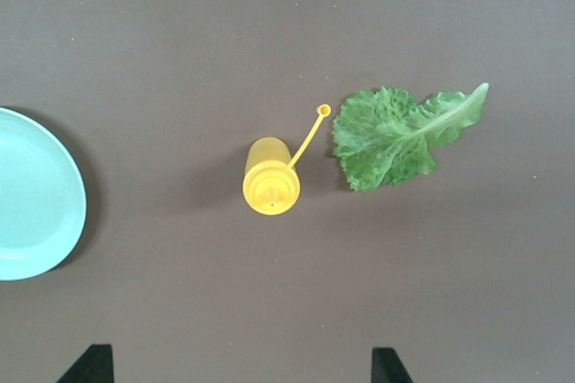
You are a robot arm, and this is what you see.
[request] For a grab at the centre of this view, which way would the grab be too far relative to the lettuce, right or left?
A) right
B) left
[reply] B)
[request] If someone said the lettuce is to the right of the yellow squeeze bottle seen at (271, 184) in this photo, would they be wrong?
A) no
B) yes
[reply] A)
